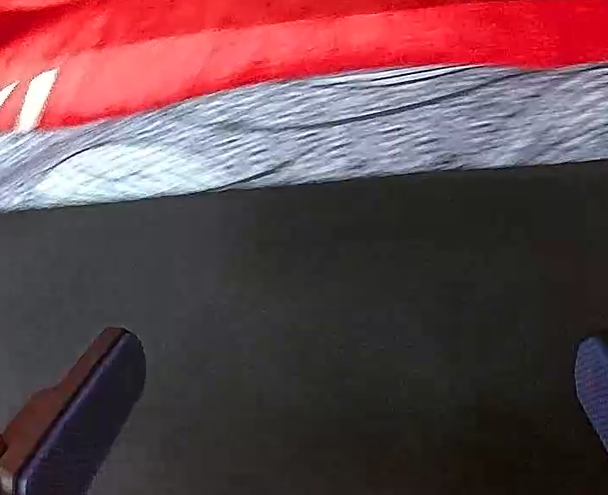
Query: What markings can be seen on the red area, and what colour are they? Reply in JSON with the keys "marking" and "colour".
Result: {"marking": "slanted bars", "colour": "off-white"}
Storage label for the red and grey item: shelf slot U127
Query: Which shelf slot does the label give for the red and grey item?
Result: The label gives shelf slot U127.
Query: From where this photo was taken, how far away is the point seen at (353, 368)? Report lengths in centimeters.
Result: 15.8
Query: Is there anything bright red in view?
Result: Yes, there is a bright red area along the top of the view.
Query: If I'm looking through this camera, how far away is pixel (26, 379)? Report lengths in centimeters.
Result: 18.6
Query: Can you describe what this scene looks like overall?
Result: A plain, very dark surface fills most of the view, with two gripper fingers with bluish pads reaching in at the lower left and right edges. Across the top runs a grey band with streaky dark lines, and above it is a bright red area with a couple of pale marks at the left.
